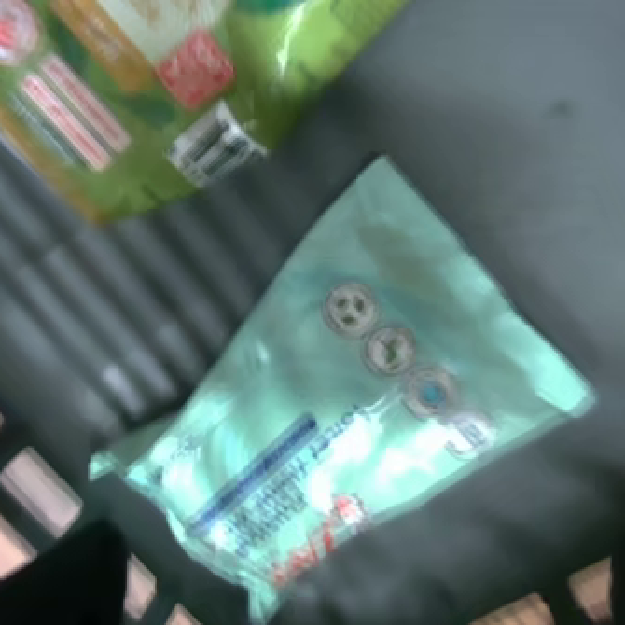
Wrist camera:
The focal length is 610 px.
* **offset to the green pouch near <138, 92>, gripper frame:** 1.8 in left, then 2.5 in up, then 2.7 in forward
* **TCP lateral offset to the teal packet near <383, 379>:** 0.3 in right
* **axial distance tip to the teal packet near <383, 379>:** 2.7 in
